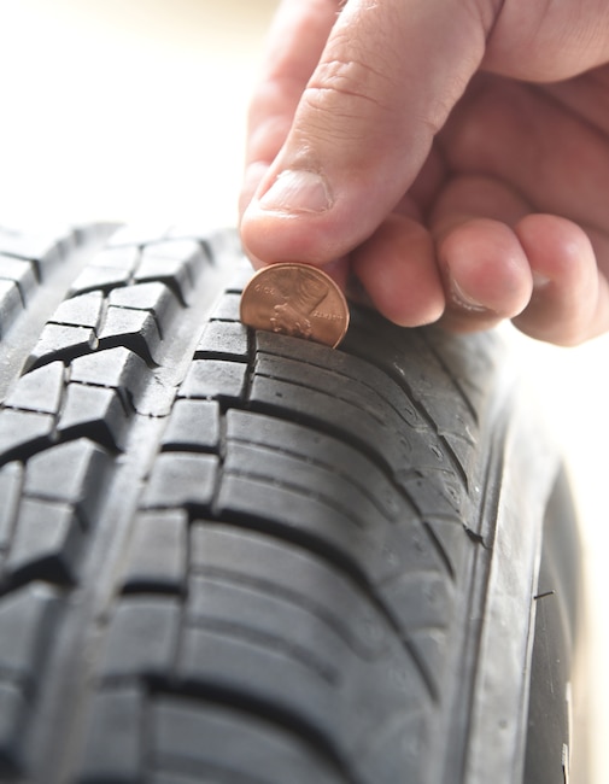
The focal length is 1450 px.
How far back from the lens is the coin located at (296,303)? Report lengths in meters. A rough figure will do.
0.25 meters

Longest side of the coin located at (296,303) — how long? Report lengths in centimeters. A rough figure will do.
2 centimeters

